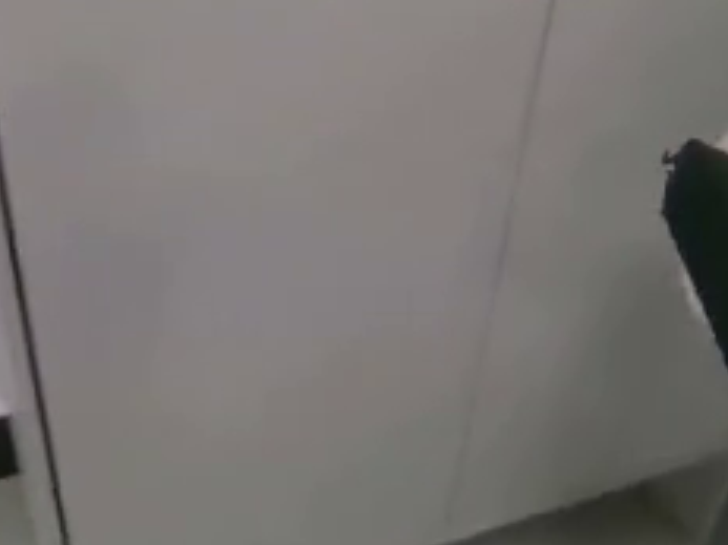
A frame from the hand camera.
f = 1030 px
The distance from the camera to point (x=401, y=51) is 40.5 centimetres.
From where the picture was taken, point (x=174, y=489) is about 50.7 centimetres away.
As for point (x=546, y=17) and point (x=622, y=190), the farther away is point (x=622, y=190).
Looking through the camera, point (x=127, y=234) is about 38.7 centimetres away.
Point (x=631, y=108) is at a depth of 49.6 centimetres.
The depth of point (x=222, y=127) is 38.1 centimetres.
